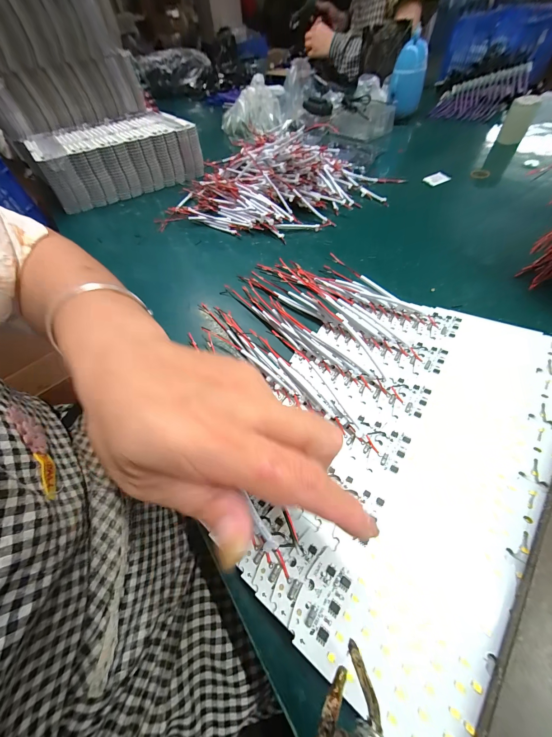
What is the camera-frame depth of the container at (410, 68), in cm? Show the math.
Edge pixels: (419, 27), (396, 120)
Actual span across the line of sight ≈ 23.9 cm
Span in pixels = √((419 - 396)² + (120 - 27)²) = 96 px
Focal length ≈ 250 px
Depth = focal length × actual span / span in pixels = 250 × 23.9 / 96 = 62.2 cm
